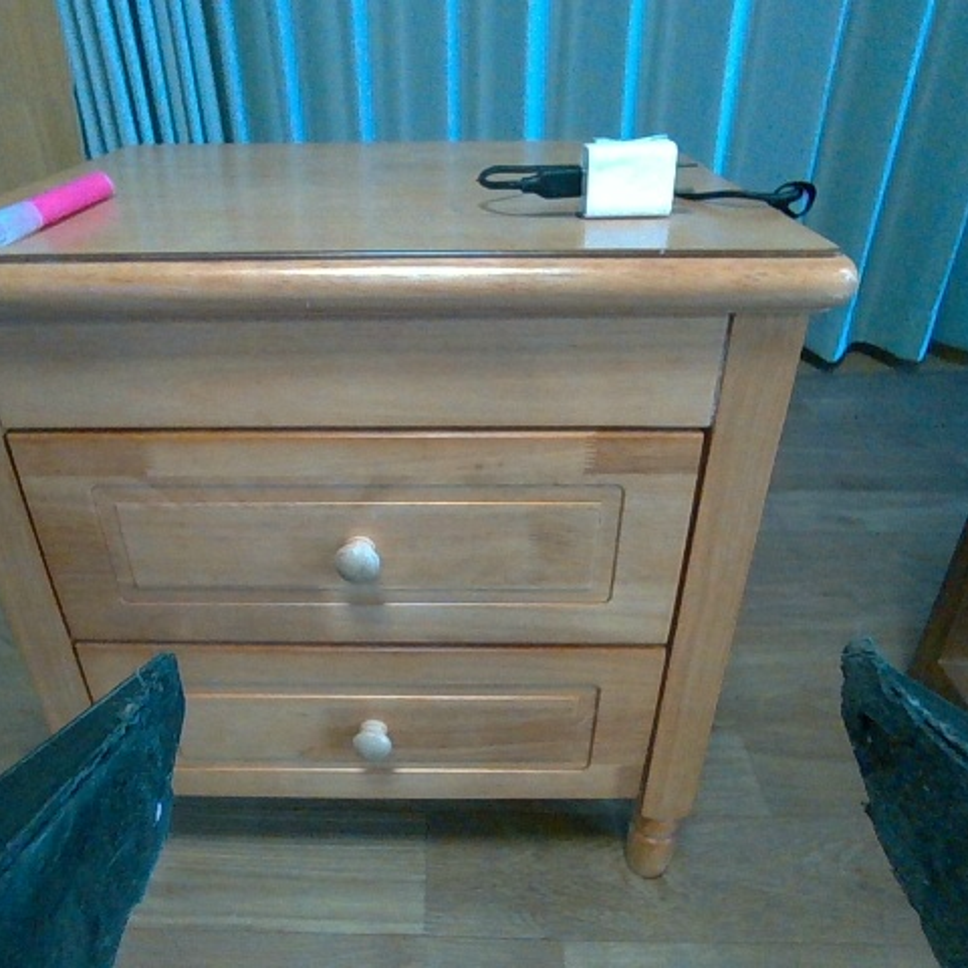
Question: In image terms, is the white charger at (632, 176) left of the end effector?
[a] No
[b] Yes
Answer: a

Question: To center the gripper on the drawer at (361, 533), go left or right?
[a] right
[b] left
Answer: b

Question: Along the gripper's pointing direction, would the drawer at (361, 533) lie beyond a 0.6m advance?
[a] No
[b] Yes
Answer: a

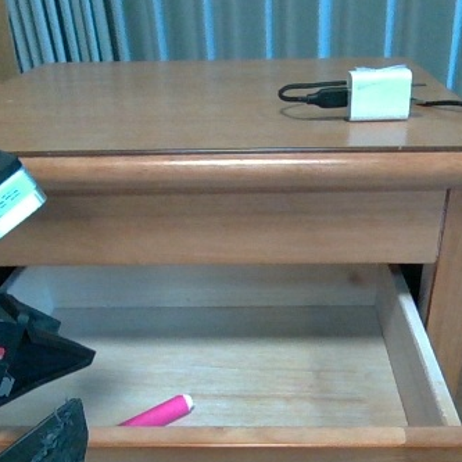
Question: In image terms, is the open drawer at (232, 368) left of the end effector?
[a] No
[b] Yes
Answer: b

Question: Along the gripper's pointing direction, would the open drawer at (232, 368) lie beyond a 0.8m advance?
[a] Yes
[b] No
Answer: b

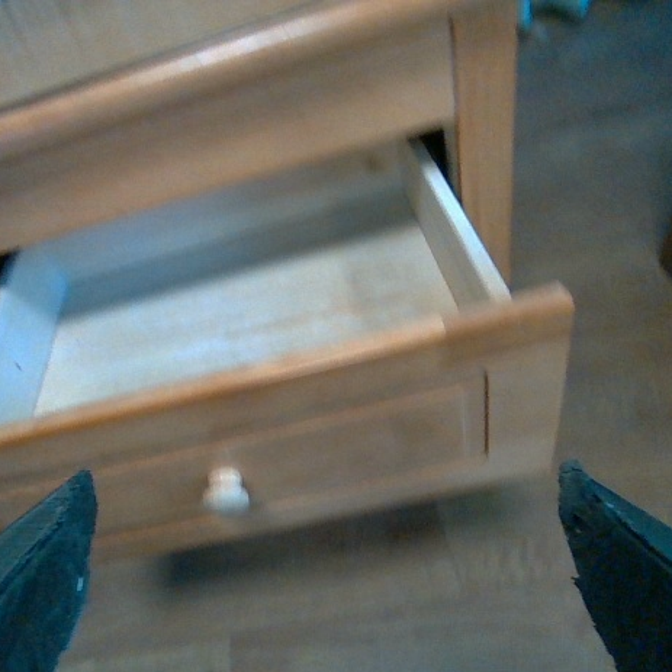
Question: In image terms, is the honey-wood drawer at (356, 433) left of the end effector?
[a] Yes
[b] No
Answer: b

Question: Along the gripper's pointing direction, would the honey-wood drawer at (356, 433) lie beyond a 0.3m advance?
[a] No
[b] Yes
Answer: a

